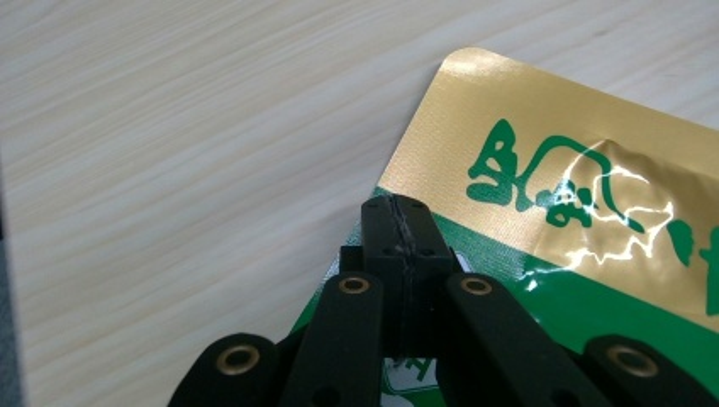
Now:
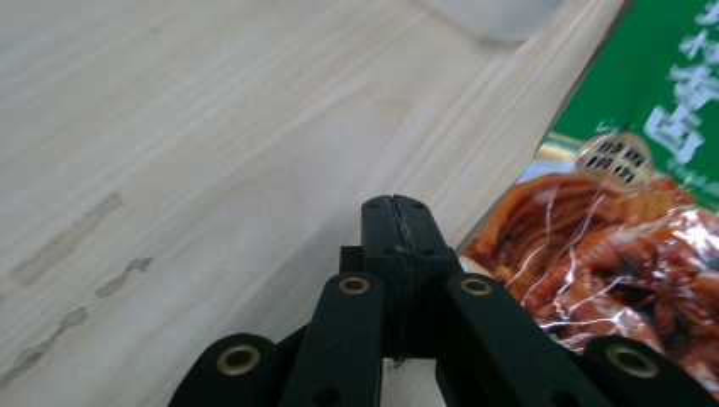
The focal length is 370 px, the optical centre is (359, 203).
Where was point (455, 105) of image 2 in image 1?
out of view
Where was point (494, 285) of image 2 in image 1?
on the gripper
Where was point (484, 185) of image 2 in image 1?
out of view
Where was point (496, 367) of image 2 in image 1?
on the gripper
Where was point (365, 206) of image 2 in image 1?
on the gripper
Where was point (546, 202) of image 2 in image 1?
out of view
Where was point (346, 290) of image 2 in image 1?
on the gripper
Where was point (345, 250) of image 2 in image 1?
on the gripper
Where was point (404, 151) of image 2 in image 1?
out of view
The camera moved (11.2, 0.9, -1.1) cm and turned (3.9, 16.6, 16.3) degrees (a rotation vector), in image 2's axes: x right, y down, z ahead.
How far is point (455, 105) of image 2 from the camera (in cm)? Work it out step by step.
Match in image 1: out of view, so can't triangulate
Estimated depth ≈ 15.1 cm
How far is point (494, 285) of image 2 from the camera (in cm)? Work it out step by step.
Match in image 1: it moves with the camera, so can't triangulate
Estimated depth ≈ 7.2 cm
